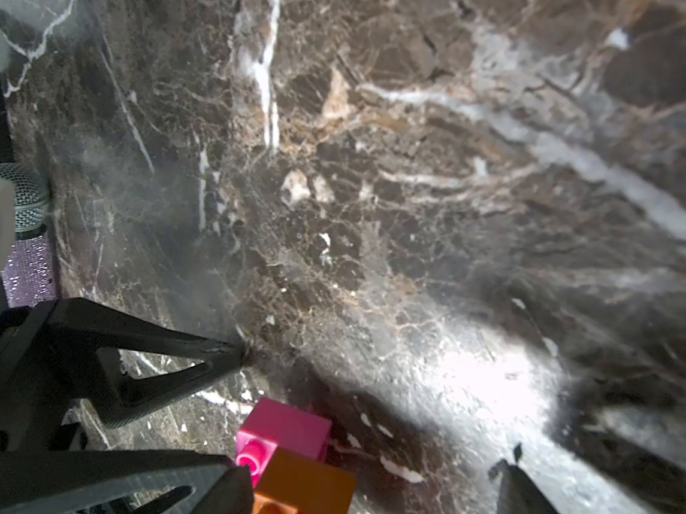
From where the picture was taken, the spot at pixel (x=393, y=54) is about 11.4 centimetres away.
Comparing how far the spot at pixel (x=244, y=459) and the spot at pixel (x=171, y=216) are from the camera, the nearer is the spot at pixel (x=244, y=459).
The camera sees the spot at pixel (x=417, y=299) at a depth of 12.4 centimetres.
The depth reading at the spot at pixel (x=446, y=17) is 10.2 centimetres.
